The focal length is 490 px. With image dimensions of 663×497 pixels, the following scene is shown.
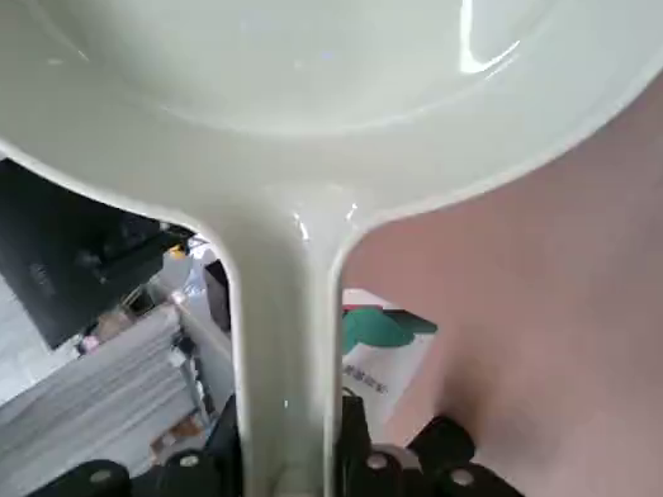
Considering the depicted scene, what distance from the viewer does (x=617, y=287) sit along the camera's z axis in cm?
50.7

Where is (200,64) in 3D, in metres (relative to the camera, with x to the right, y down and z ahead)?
(-0.044, -0.062, 0.167)

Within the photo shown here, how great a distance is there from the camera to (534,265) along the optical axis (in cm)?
57.3

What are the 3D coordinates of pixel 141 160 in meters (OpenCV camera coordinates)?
(-0.057, -0.026, 0.147)

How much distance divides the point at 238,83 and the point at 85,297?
2.851ft

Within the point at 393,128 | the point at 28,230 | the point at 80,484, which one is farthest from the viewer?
the point at 28,230

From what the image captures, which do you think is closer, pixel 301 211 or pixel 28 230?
pixel 301 211

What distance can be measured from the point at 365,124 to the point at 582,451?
68.2cm

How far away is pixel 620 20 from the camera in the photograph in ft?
0.428

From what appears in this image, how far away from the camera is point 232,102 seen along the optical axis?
0.171 metres

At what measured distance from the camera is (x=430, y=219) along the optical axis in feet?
2.172

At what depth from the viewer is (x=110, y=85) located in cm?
16.4

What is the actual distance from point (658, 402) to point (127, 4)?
2.044 feet

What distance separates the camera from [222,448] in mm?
115

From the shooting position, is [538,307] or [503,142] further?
[538,307]

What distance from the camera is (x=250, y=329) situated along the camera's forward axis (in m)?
0.129

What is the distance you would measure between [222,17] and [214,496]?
14.2 cm

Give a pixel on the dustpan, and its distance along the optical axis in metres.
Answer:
(297,64), 0.167 metres
